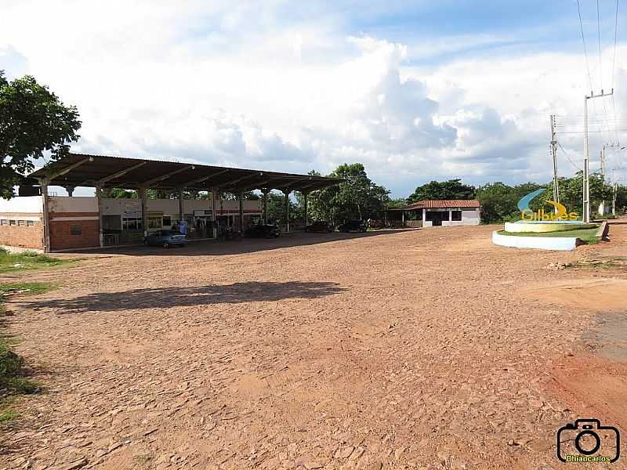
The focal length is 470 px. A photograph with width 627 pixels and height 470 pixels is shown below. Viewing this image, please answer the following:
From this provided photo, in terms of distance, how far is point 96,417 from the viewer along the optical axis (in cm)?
533

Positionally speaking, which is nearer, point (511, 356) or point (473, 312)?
point (511, 356)

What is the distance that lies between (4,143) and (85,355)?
647cm

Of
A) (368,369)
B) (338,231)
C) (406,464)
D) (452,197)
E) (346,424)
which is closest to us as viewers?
(406,464)

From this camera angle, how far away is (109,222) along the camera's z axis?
3378cm

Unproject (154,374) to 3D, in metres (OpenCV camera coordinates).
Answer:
(-2.28, 2.01, 6.72)

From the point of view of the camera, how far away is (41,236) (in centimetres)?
2847

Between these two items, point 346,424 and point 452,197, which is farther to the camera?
point 452,197

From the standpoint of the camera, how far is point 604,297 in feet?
38.0

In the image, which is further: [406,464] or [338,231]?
[338,231]

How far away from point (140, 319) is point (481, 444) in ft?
26.4

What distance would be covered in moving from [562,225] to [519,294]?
2185 centimetres

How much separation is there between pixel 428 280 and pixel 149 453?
12085 millimetres

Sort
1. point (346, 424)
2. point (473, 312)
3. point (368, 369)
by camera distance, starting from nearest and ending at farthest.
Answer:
point (346, 424), point (368, 369), point (473, 312)

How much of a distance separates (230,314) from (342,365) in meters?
4.41

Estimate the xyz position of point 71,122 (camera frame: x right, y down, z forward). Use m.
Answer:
(-6.30, -2.93, 12.16)

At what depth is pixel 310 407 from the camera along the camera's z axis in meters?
5.50

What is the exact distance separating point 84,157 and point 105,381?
73.9ft

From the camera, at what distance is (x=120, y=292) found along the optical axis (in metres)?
14.2

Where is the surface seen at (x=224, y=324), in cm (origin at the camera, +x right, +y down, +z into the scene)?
(-185, 187, 974)

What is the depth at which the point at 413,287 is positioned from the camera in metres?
14.0

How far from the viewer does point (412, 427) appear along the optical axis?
493 centimetres
